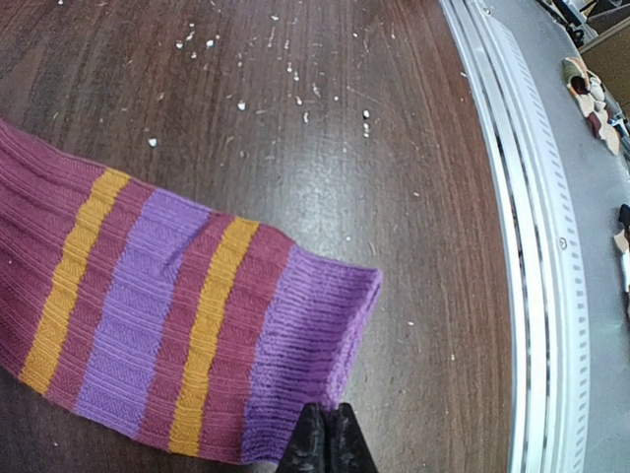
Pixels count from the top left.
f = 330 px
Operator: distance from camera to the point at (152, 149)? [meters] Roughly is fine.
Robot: About 0.11 meters.
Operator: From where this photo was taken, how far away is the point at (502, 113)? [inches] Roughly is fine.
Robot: About 9 inches.
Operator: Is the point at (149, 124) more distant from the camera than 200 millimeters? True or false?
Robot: False.
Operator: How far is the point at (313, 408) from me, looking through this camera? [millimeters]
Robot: About 86 millimeters.
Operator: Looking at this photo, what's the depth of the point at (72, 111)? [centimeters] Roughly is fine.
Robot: About 10 centimeters.
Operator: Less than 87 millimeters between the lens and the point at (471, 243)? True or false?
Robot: False.
